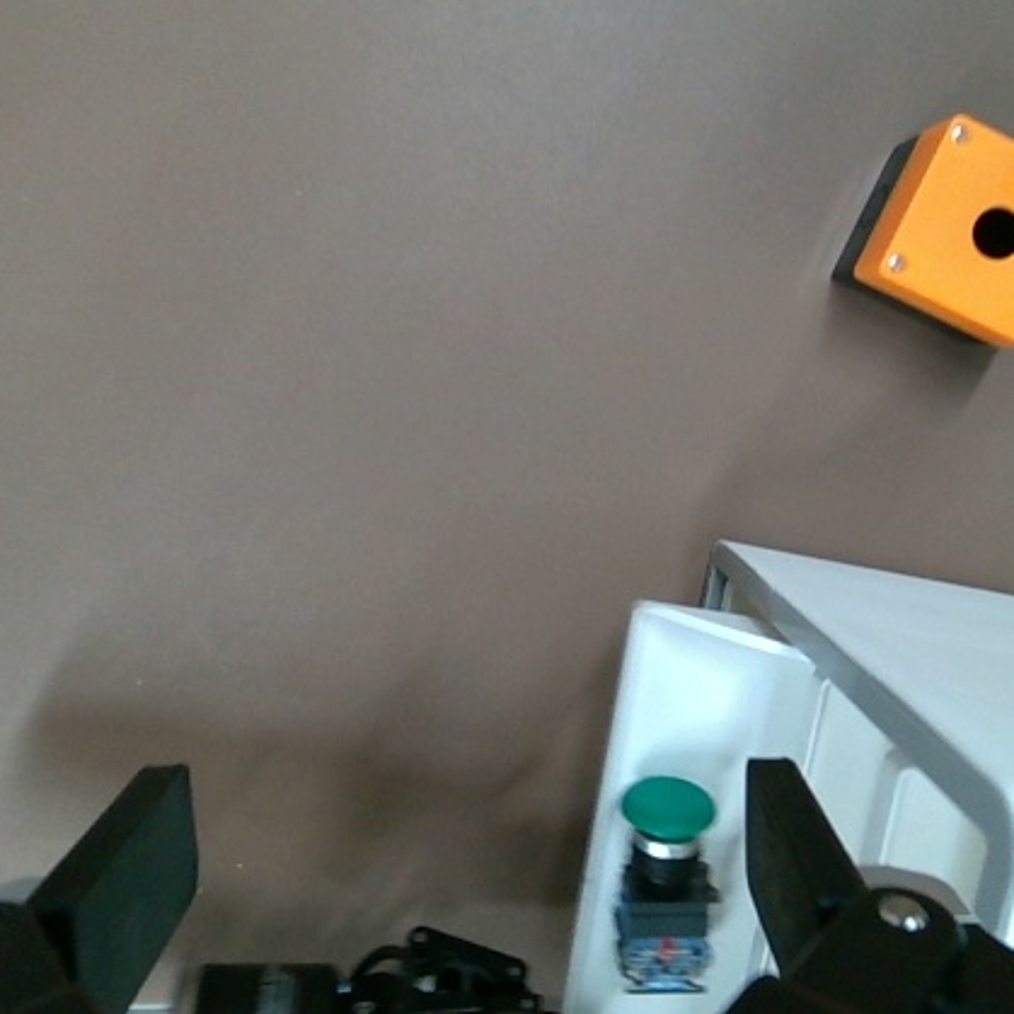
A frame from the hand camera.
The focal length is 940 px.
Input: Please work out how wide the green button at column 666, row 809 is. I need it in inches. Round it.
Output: About 1 inch, judging by the image.
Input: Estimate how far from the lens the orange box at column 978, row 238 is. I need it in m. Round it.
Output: 0.39 meters, roughly.
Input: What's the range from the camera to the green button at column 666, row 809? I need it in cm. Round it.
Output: The depth is 38 centimeters.
